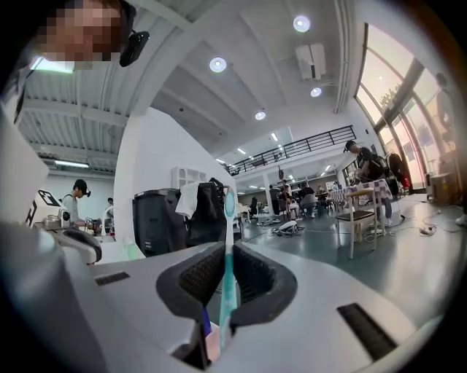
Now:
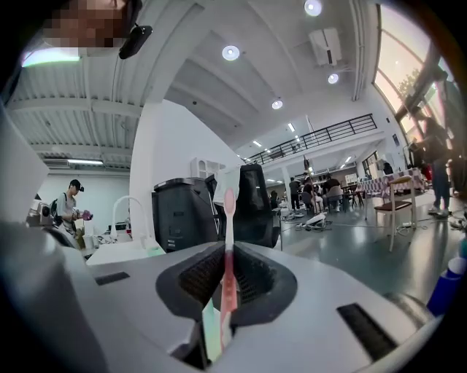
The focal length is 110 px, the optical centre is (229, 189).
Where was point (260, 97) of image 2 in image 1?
[245, 108]
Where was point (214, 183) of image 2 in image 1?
[180, 195]
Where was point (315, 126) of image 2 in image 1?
[296, 136]
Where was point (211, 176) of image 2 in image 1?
[179, 190]
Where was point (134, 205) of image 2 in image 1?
[118, 210]
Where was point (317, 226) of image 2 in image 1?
[287, 231]
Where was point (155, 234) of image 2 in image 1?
[134, 237]
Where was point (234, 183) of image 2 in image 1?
[193, 198]
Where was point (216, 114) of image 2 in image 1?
[202, 122]
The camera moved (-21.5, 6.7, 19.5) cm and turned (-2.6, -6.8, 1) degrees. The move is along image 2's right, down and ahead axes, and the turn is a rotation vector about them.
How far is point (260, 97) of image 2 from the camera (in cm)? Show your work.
Same point in image 1: (245, 108)
Lens distortion: too large to triangulate
Depth by eye ≈ 467.9 cm
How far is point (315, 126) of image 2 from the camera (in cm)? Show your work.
Same point in image 1: (296, 136)
Lens distortion: too large to triangulate
Depth by eye ≈ 431.2 cm
